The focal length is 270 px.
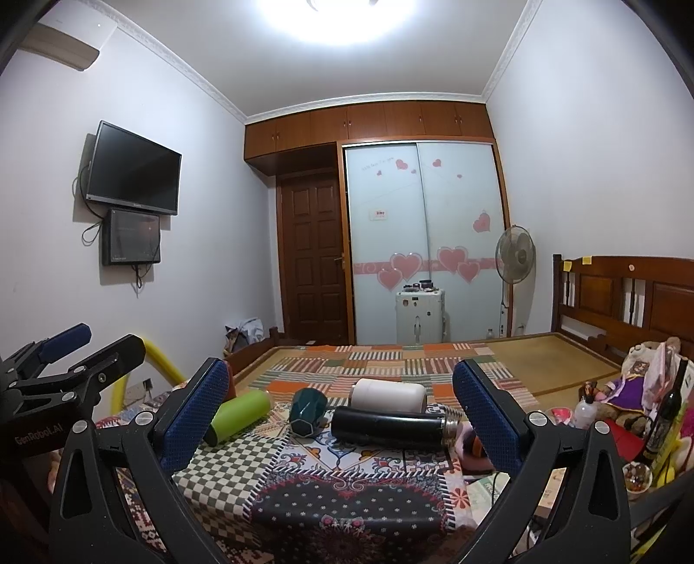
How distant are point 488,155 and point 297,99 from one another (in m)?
1.940

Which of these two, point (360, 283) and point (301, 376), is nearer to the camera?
point (301, 376)

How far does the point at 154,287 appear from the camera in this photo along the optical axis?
1352 millimetres

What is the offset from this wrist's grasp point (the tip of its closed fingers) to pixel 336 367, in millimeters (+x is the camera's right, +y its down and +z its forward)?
(-16, 355, 1146)

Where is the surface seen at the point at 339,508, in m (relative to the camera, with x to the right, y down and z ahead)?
(0.000, 0.278, 0.253)

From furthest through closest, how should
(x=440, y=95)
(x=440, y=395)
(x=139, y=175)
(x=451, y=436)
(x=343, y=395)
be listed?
(x=440, y=95) → (x=139, y=175) → (x=343, y=395) → (x=440, y=395) → (x=451, y=436)

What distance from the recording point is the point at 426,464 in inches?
12.89

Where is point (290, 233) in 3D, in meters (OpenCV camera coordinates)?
(-0.582, -0.647, 3.117)

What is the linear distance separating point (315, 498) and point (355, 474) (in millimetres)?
75

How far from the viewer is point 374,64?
1661 millimetres

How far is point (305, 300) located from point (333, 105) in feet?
7.222

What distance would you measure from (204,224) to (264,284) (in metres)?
1.190

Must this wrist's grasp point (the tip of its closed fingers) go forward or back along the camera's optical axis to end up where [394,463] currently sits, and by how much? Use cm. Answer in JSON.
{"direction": "forward", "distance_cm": 21.4}

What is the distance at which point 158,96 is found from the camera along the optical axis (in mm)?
1139

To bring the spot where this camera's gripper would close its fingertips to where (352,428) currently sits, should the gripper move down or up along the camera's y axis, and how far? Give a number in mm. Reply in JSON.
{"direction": "down", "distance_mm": 192}

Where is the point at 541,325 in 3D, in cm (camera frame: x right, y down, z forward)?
(152.6, 28.8, 159.4)

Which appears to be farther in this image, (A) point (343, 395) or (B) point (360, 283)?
(B) point (360, 283)

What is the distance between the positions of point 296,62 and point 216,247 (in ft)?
5.587

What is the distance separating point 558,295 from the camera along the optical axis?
130.3 centimetres

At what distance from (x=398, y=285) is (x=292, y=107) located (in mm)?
2100

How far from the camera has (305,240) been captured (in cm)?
308.8

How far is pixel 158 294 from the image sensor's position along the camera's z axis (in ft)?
4.543

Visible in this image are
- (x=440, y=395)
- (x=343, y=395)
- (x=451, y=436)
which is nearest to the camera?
(x=451, y=436)

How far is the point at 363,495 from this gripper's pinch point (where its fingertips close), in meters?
0.284

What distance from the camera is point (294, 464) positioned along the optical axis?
35.3 centimetres

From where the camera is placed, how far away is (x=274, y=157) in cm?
250.9
